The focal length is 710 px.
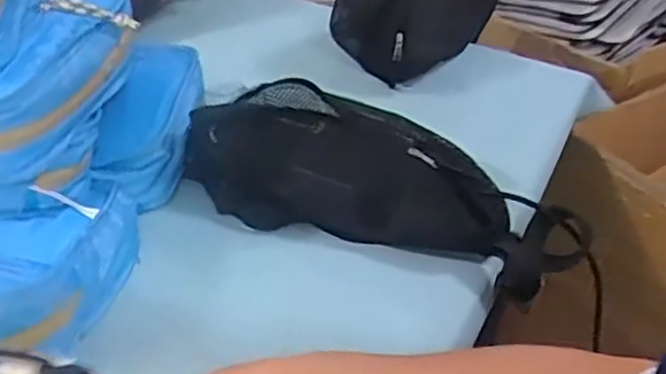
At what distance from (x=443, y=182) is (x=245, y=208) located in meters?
0.164

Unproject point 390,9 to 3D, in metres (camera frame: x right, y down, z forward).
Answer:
(0.061, -0.188, 0.748)

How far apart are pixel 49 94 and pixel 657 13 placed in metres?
0.974

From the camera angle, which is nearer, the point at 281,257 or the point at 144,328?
the point at 144,328

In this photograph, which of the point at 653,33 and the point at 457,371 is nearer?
the point at 457,371

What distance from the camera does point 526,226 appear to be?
59.4 cm

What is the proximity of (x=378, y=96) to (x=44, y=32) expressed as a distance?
1.193 feet

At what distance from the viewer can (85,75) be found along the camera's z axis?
50.4 centimetres

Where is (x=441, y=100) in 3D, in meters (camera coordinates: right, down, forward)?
(0.121, -0.096, 0.786)

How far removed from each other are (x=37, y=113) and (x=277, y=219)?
20.2 cm

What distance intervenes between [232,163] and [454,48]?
1.122ft

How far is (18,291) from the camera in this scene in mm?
427

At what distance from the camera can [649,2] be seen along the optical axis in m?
1.080

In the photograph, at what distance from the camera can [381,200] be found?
549 mm

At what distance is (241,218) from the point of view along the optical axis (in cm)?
58.8

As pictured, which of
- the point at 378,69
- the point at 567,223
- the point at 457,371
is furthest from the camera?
the point at 378,69

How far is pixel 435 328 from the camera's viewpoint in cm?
53.7

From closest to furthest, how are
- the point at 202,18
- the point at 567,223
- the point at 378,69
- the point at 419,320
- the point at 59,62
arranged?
the point at 59,62 < the point at 419,320 < the point at 567,223 < the point at 378,69 < the point at 202,18

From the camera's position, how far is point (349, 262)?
55.4 centimetres

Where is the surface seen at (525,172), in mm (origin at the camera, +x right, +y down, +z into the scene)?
(215, -16, 791)

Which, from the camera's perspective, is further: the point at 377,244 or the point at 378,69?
the point at 378,69

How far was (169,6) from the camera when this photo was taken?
0.900 metres

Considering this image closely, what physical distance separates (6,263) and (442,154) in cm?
34.7
